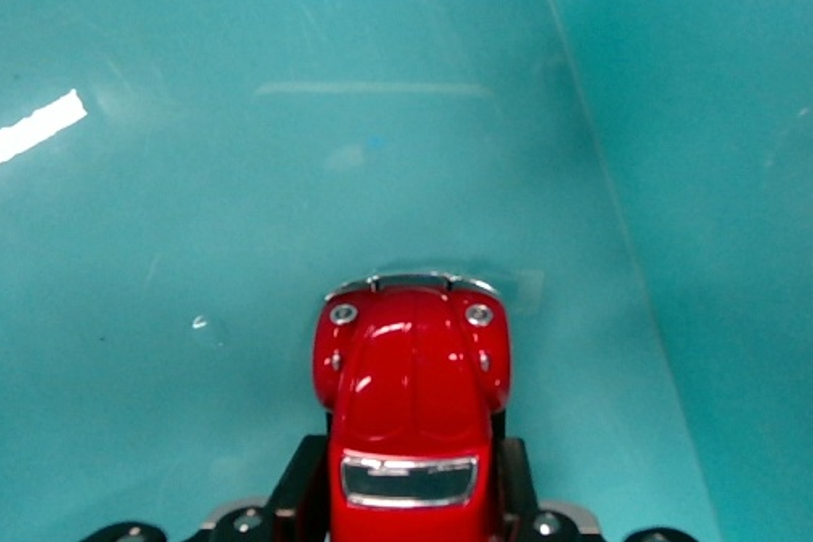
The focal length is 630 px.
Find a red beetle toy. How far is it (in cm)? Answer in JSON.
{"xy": [412, 349], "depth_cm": 13.4}
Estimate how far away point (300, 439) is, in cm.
16.4
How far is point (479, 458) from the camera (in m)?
0.130
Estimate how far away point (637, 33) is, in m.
0.119
